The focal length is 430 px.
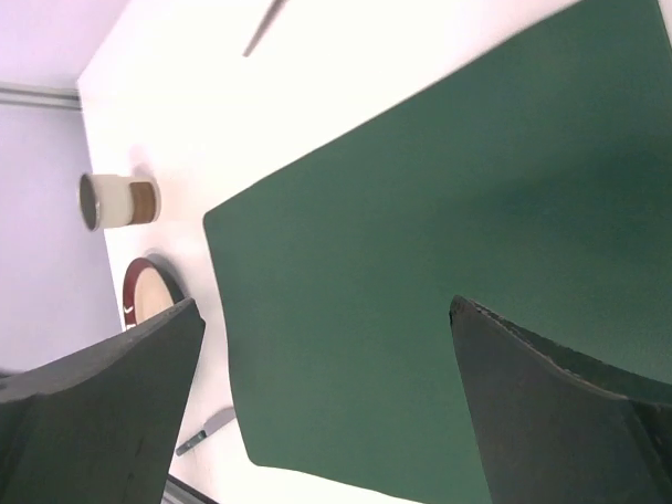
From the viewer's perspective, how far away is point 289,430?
0.444 metres

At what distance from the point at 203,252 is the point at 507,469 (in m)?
0.467

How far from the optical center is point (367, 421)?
36.3cm

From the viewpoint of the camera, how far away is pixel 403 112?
0.983ft

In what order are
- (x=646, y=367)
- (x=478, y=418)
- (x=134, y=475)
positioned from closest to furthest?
(x=134, y=475), (x=478, y=418), (x=646, y=367)

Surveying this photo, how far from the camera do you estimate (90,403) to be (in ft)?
0.261

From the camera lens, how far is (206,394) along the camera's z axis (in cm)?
56.6

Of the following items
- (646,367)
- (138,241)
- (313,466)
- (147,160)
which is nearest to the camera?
(646,367)

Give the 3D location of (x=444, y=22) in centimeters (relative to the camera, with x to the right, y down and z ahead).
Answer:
(6.8, -14.4, 27.1)

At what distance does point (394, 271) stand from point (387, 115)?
4.45 inches

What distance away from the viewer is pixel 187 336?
13.3 centimetres

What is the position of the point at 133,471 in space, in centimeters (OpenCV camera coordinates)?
(-4.7, 5.0, 9.7)

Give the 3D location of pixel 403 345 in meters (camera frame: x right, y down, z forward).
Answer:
(0.051, 0.070, 0.325)

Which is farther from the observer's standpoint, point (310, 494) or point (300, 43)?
point (310, 494)

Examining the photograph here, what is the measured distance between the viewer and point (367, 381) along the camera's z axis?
1.169ft

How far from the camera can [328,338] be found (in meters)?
0.382

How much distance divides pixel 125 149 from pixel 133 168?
3.7cm

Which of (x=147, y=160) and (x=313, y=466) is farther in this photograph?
(x=147, y=160)

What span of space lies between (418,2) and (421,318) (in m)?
0.213

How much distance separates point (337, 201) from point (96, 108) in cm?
57.5

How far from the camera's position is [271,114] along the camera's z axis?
1.312ft

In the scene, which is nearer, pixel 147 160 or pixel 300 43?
pixel 300 43

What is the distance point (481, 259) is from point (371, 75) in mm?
154
